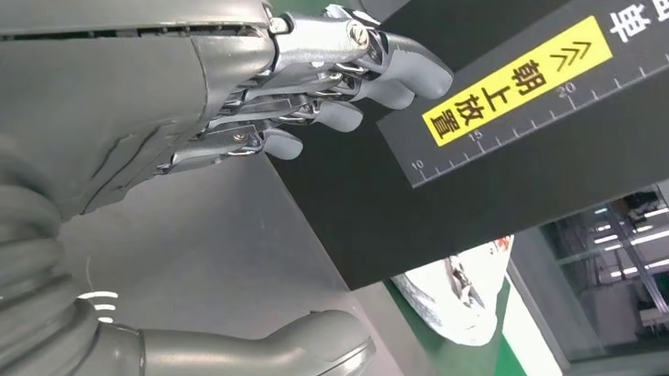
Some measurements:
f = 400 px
the yellow label how wide
Answer in a sentence.
The real width of the yellow label is roughly 0.023 meters.
